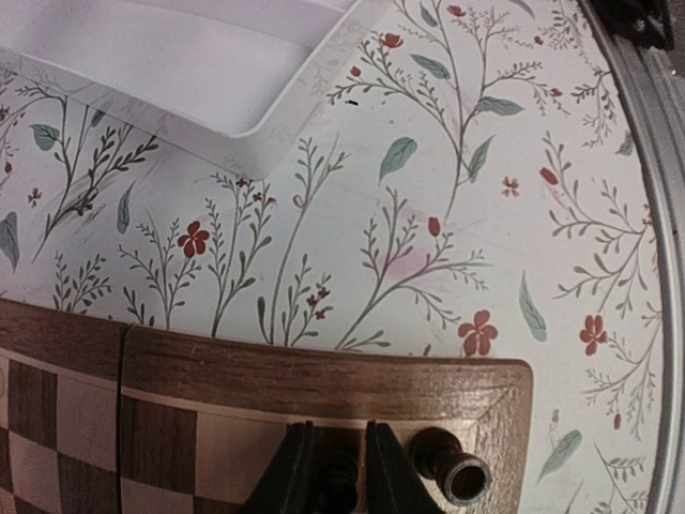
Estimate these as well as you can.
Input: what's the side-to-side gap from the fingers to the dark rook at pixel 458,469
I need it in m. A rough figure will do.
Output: right: 0.03 metres
